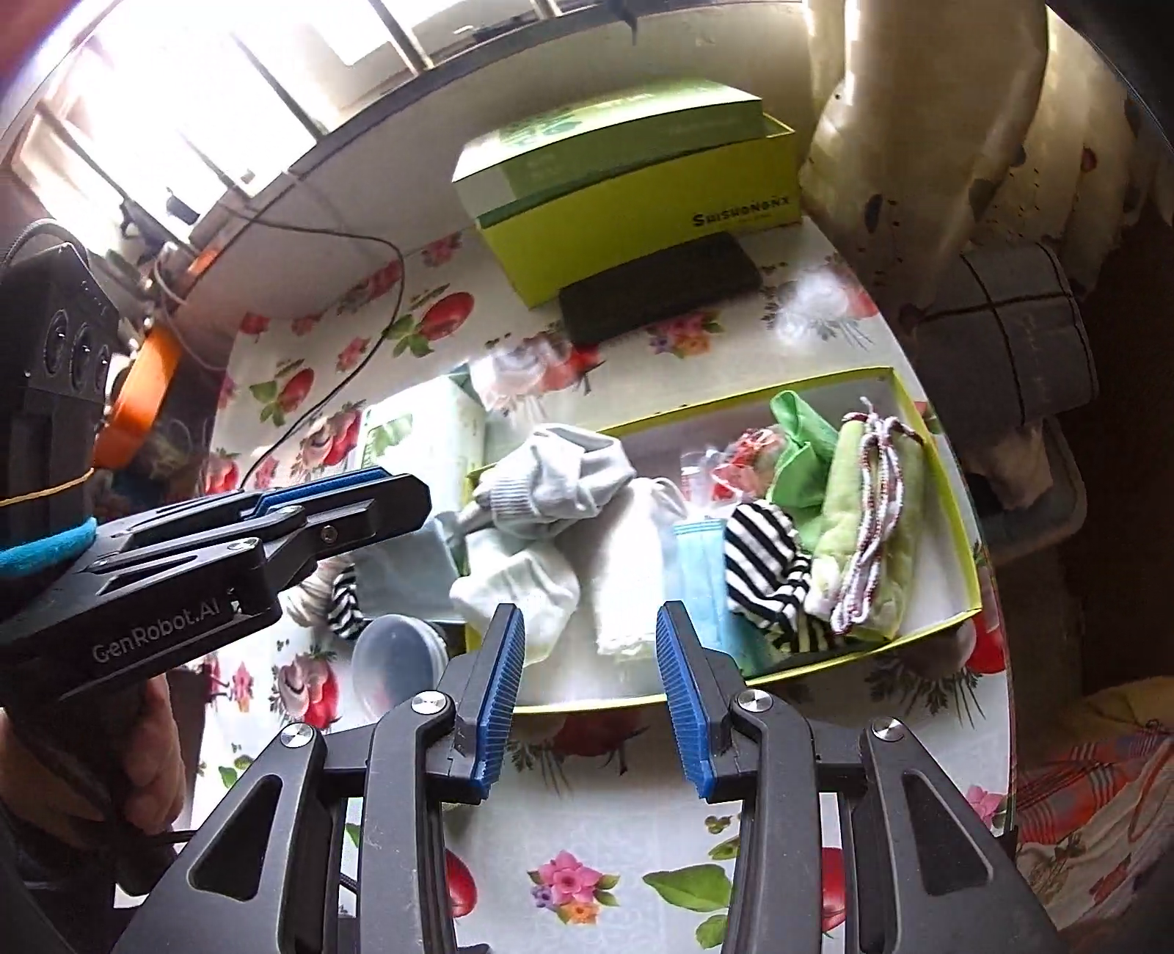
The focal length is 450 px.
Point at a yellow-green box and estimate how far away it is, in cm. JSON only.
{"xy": [739, 187], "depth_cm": 29.5}
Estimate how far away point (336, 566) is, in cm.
32.2
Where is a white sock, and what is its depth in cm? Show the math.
Pixel: (515, 571)
Opposite edges: (468, 555), (566, 623)
Size in the image = sqrt((566 - 468)**2 + (623 - 555)**2) = 119 px
Physical size ~ 6.8 cm
Distance from the camera = focal length * physical size / size in the image = 450 * 6.8 / 119 = 25.7 cm
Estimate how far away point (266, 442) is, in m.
0.479
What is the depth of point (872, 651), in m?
0.174
